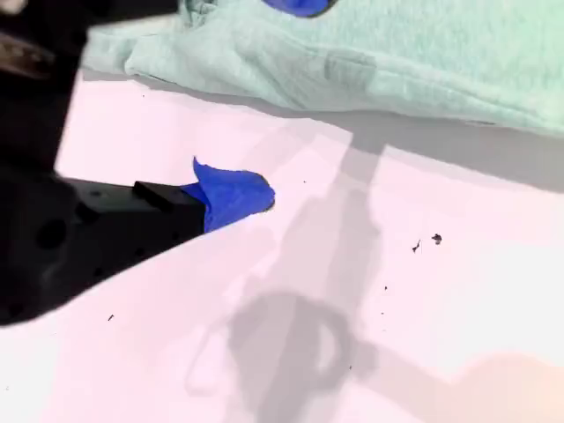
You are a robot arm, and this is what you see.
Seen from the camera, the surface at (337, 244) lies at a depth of 14.4 cm.
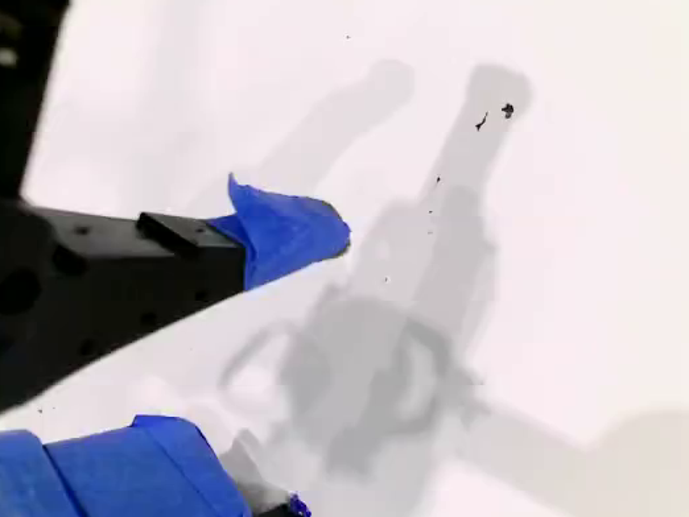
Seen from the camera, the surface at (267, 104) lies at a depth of 18.9 cm.
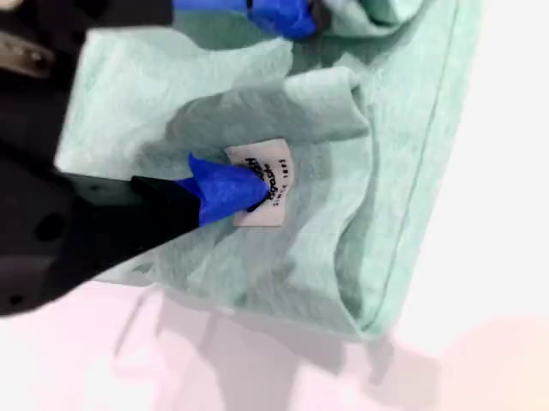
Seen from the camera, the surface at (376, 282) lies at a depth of 9.4 cm.
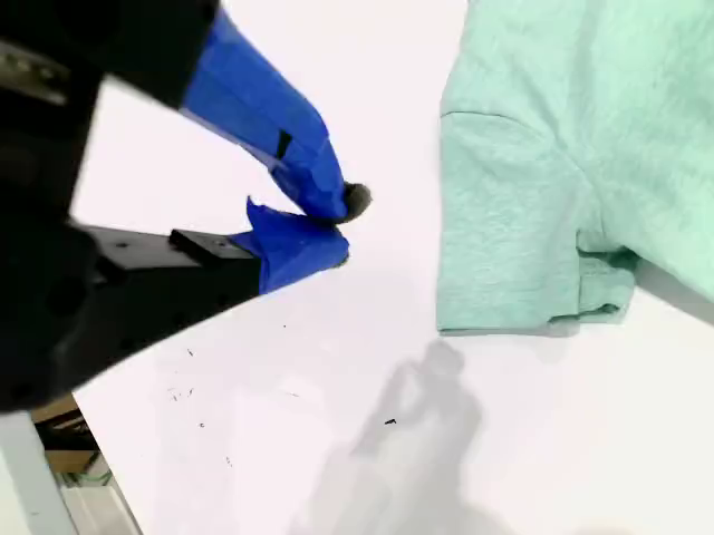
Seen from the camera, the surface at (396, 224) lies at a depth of 18.3 cm.
